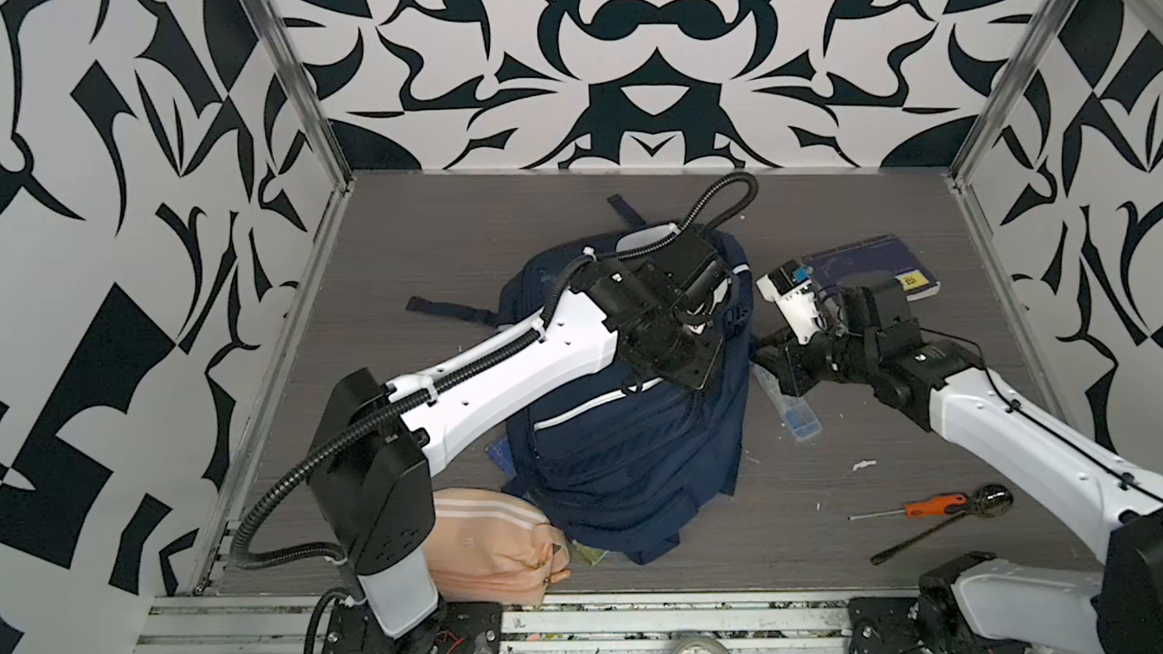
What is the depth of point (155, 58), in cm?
78.9
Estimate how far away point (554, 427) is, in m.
0.838
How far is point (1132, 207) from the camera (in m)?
0.874
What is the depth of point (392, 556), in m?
0.499
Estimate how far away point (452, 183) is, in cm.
126.7
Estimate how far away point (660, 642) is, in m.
0.765
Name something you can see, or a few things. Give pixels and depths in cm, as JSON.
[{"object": "orange handled screwdriver", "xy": [921, 509], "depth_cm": 83.9}]
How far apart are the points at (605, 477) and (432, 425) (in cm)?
37.1
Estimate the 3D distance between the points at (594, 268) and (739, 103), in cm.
69.3
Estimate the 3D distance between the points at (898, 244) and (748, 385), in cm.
48.6
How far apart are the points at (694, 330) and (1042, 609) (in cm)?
38.1
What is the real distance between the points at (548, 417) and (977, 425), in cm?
49.4
